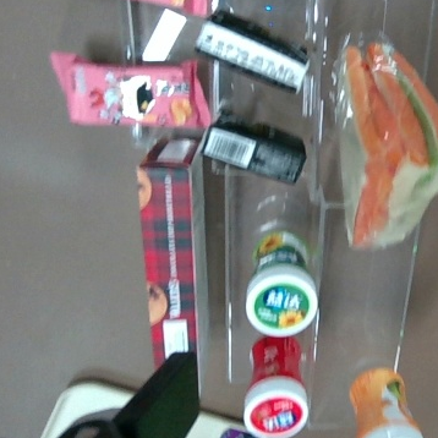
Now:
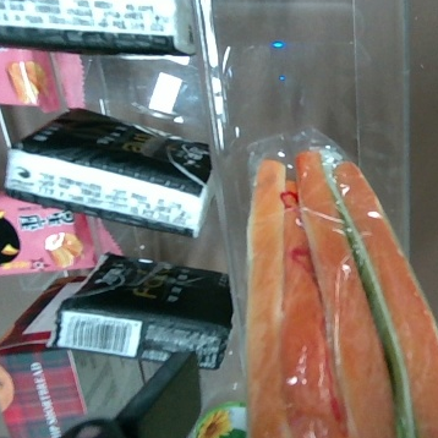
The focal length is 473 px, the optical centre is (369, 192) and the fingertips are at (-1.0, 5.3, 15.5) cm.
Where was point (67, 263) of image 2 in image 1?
[180, 121]
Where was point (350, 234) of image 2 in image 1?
[403, 81]
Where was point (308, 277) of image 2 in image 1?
[383, 96]
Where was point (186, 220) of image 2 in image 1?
[294, 81]
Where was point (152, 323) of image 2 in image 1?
[262, 144]
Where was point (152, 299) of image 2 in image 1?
[260, 133]
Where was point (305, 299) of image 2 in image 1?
[381, 106]
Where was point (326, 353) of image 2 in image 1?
[395, 122]
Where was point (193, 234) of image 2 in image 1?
[296, 90]
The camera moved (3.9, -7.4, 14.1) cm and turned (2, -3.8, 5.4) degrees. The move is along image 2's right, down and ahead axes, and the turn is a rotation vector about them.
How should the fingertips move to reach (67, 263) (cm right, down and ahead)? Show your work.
Same point in image 1: (180, 121)
Lens distortion: small
Corrected for the turn = (180, 121) rotated by (-2, 3.8, -5.4) degrees = (211, 155)
Parallax in x = 211 - 67 = 144 px
Pixels from centre = 211 - 369 = -158 px
Depth = (focal length · move right - pixels from centre · move ahead) / parallax = (473 · 3.9 - (-158) · 14.1) / 144 = (1844.7 - (-2227.8)) / 144 = 4072.5 / 144 = 28.3 cm
Right of the camera ≈ -18.3 cm
Down from the camera ≈ 4.3 cm
From the fingertips = (right, down, depth) - fingertips = (-18.3, 4.3, 28.3) - (-1.0, 5.3, 15.5) = (-17.3, -1.0, 12.8) cm
Would the fingertips close on that exact spot? no
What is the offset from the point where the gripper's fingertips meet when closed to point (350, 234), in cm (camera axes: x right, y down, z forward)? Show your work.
Same point in image 1: (403, 81)
Lens distortion: small
Corrected for the turn = (403, 81) rotated by (-2, 3.8, -5.4) degrees = (424, 93)
Parallax in y = 93 - 234 = -141 px
Pixels from centre = 93 - 192 = -99 px
Depth = (focal length · move down - pixels from centre · move ahead) / parallax = (473 · (-7.4) - (-99) · 14.1) / (-141) = (-3500.2 - (-1395.9)) / (-141) = -2104.3 / (-141) = 14.9 cm
Right of the camera = (x - centre x) · depth / focal length = (350 - 369) · 14.9 / 473 = -0.6 cm
Down from the camera = (y - centre y) · depth / focal length = (234 - 192) · 14.9 / 473 = 1.3 cm
From the fingertips = (right, down, depth) - fingertips = (-0.6, 1.3, 14.9) - (-1.0, 5.3, 15.5) = (0.4, -4.0, -0.6) cm
Would the fingertips close on that exact spot? no
